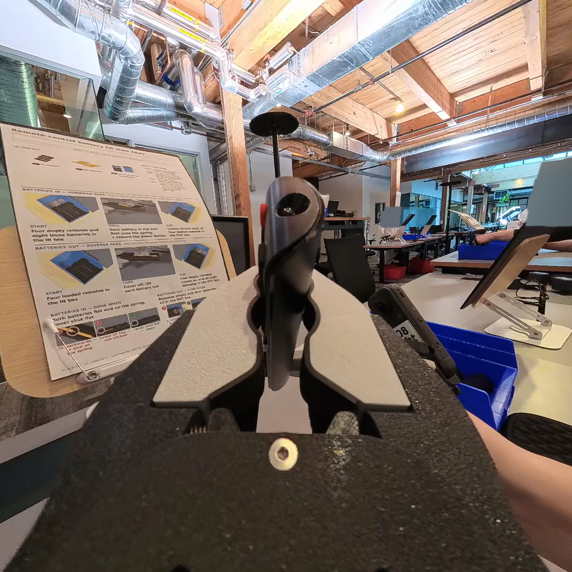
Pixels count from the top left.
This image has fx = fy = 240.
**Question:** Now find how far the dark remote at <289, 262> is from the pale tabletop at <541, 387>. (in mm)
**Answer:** 682mm

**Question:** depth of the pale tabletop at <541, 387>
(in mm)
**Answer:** 482mm

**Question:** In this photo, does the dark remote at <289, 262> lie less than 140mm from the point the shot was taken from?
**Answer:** Yes

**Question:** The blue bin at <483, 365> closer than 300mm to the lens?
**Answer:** No

